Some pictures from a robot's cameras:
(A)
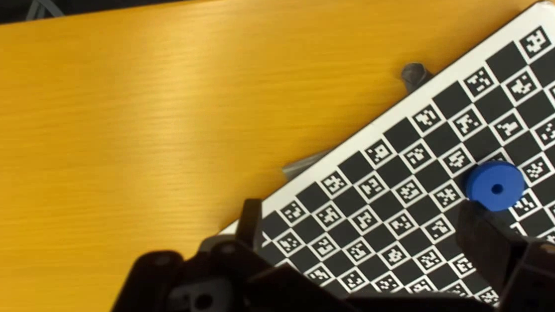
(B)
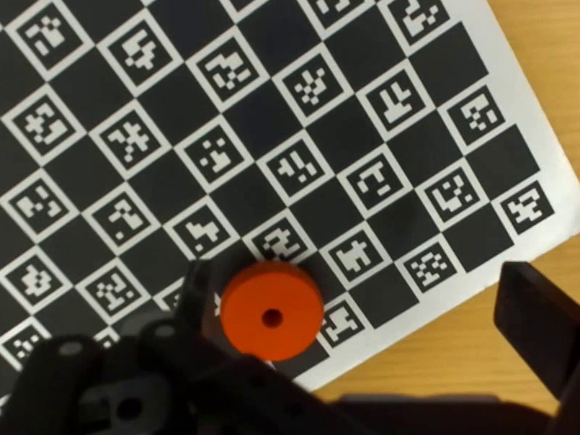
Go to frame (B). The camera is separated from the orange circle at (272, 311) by 19.3 cm.
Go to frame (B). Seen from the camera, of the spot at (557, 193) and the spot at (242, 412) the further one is the spot at (557, 193).
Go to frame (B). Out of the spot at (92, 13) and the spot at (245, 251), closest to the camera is the spot at (92, 13).
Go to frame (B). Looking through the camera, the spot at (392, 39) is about 17.2 cm away.
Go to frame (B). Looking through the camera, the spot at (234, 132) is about 17.7 cm away.
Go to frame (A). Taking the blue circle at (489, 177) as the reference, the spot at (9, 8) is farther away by 106.0 cm.
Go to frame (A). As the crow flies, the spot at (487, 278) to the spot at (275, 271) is 8.8 cm.
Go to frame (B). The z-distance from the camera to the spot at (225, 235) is 18.8 cm.
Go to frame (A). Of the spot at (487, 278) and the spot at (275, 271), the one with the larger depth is the spot at (487, 278).
